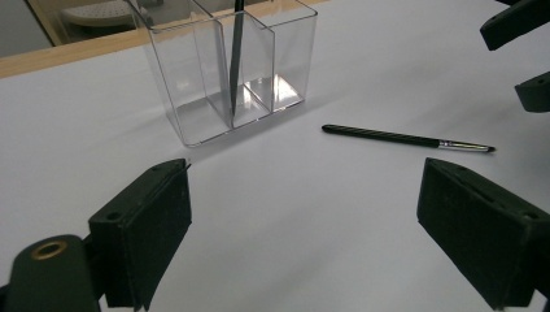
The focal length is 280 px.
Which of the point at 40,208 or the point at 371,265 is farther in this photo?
the point at 40,208

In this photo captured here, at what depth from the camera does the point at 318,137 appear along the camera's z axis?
0.251 metres

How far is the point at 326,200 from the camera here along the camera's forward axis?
207 millimetres

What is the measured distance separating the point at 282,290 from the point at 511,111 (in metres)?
0.290

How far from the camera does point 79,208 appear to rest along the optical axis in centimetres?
19.8

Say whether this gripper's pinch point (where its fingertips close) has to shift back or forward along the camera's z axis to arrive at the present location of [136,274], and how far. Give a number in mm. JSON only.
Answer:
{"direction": "back", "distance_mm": 48}

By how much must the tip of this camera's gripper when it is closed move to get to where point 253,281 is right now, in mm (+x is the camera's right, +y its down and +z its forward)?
(-23, 68, 55)

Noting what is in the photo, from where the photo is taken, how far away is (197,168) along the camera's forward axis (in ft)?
0.736

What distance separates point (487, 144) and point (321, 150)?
0.151 metres

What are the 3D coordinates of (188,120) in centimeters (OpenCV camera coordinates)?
(-6.7, -2.7, 21.7)

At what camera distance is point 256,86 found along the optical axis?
23.2 cm

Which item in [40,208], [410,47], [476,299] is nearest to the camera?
[476,299]

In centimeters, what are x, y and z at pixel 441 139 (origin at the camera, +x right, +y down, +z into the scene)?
(14.6, -1.4, 24.6)

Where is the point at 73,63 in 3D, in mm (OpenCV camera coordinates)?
(-231, -106, 319)

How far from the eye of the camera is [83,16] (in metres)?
1.510

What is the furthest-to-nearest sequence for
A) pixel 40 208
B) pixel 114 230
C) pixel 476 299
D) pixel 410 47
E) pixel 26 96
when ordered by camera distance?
pixel 410 47 → pixel 26 96 → pixel 40 208 → pixel 476 299 → pixel 114 230

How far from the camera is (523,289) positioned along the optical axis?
0.064 metres

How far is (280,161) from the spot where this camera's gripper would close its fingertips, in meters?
0.118

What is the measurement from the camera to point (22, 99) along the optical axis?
27.6 centimetres

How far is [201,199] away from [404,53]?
307 mm

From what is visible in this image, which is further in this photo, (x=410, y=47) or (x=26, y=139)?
(x=410, y=47)

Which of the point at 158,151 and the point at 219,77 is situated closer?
the point at 219,77

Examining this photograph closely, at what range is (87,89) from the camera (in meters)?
0.289

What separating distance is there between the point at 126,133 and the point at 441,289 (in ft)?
0.870

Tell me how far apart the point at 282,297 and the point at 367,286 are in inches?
2.04

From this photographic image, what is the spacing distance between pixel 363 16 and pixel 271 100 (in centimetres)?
27.4

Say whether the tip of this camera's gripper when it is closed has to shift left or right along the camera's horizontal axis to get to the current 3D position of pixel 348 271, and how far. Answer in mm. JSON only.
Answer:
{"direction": "right", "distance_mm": 35}
